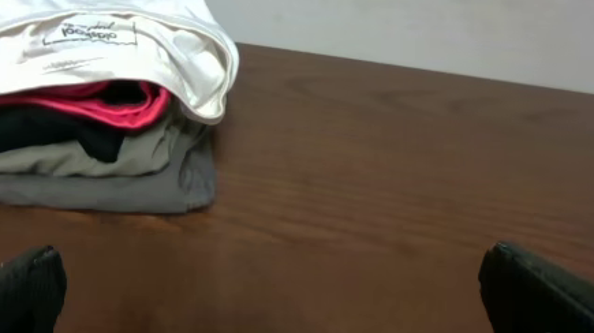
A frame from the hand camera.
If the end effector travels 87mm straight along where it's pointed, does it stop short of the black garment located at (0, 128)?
yes
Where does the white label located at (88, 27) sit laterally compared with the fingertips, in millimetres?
left 120mm
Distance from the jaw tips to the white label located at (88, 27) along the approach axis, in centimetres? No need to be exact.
21cm
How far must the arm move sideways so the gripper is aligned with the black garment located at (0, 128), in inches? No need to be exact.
left 7in
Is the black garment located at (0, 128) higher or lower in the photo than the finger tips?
higher
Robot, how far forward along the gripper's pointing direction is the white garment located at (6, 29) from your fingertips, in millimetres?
193mm
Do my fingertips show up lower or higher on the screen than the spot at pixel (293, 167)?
lower
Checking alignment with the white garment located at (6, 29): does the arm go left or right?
left
